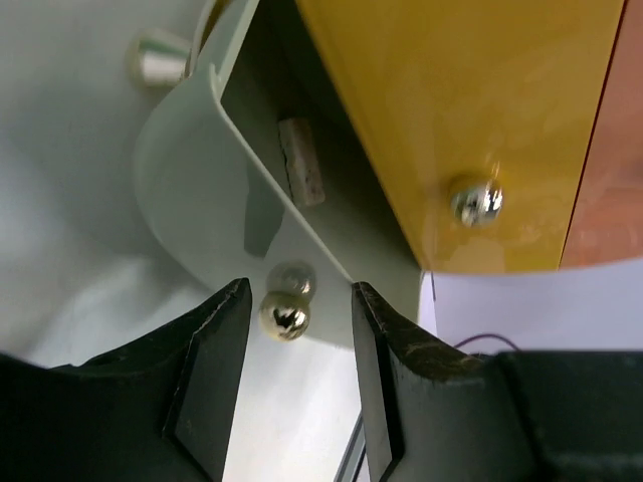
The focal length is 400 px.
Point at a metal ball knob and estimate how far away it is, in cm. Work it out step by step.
Position in the image: (284, 313)
Endpoints: (259, 316), (309, 316)
Size in pixels = 309 - 259 = 50 px
Actual size ≈ 2.1 cm
Depth = focal length × actual size / size in pixels = 400 × 2.1 / 50 = 16.8 cm
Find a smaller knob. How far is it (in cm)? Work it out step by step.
Position in the image: (476, 205)
Endpoints: (452, 209), (502, 200)
Size in pixels = √((502 - 452)² + (209 - 200)²) = 51 px
Actual size ≈ 2.1 cm
Depth = focal length × actual size / size in pixels = 400 × 2.1 / 51 = 16.5 cm
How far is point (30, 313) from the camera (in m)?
0.137
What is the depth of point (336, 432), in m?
0.372
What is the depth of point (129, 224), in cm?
17.4
